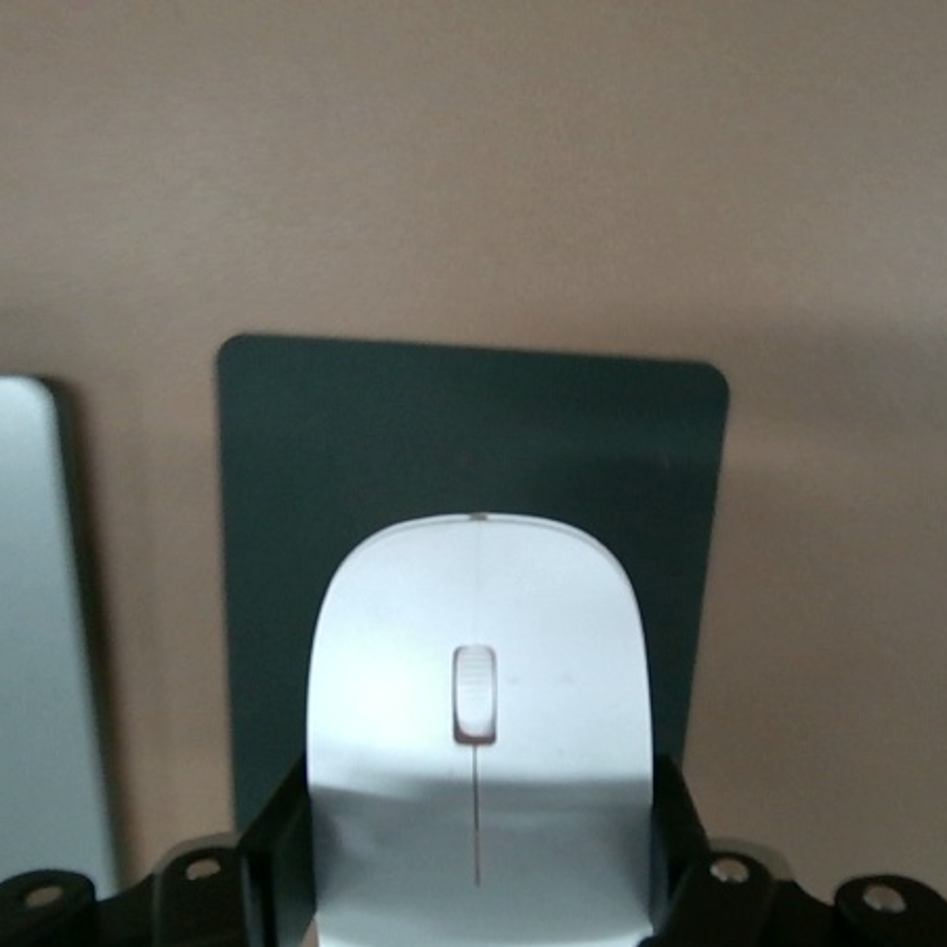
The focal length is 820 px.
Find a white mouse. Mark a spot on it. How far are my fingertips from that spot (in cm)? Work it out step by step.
Where the fingertips would meet: pixel (486, 820), depth: about 16.4 cm
White mouse: pixel (481, 725), depth: about 13.3 cm
Forward = object depth - fingertip depth = 13.3 - 16.4 = -3.1 cm
Right of the fingertips: about 0.1 cm
Down from the fingertips: about -2.8 cm
Distance = sqrt(forward^2 + right^2 + down^2) = sqrt((-3.1)^2 + 0.1^2 + (-2.8)^2) = 4.2 cm
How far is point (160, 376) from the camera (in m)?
0.256
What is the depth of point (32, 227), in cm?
24.4
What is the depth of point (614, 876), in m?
0.136
